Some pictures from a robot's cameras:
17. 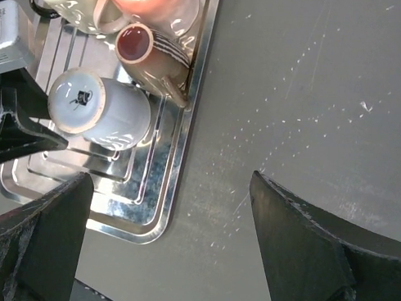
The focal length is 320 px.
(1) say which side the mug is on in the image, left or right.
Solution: left
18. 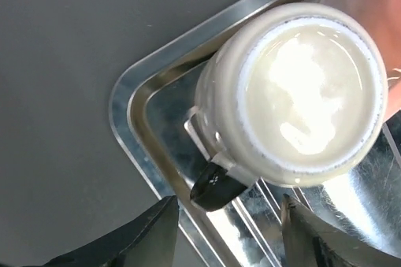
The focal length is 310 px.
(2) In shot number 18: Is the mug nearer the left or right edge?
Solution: right
